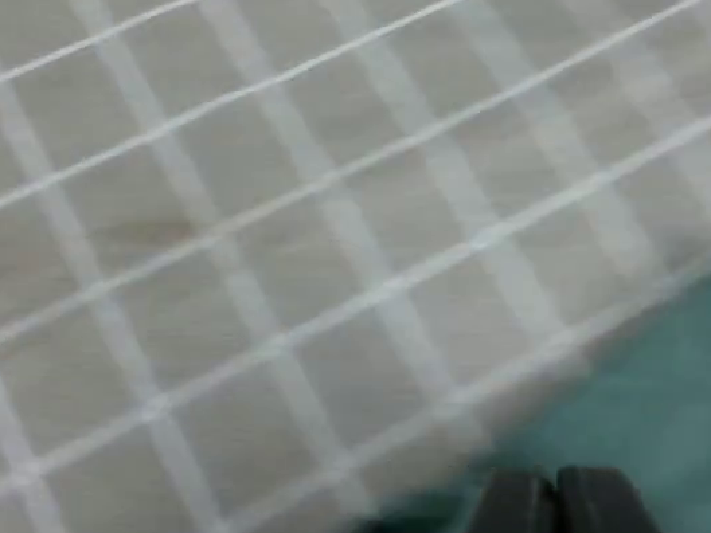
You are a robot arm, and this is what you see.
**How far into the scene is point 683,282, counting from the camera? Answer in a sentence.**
It's about 38.9 centimeters away.

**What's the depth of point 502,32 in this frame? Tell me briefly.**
Somewhere near 43.5 centimeters.

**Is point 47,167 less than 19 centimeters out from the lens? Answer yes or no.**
no

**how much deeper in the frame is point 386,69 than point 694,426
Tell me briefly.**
Roughly 6.7 centimeters.

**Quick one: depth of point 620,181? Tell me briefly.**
Roughly 40.6 centimeters.

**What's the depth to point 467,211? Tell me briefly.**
Estimated at 40.6 centimeters.

